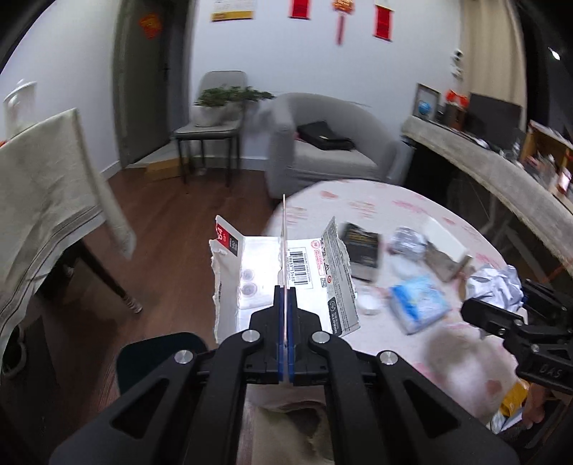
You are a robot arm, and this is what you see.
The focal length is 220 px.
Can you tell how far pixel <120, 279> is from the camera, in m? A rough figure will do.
The depth is 0.77 meters.
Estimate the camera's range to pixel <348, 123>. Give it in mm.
About 1299 millimeters from the camera.
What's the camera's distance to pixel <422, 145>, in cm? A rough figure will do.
About 126 centimeters from the camera.
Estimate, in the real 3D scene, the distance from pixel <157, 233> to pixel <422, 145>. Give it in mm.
It comes to 1803 millimeters.
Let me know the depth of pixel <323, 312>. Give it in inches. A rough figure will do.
It's roughly 5 inches from the lens.
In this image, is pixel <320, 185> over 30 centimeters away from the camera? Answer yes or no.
Yes
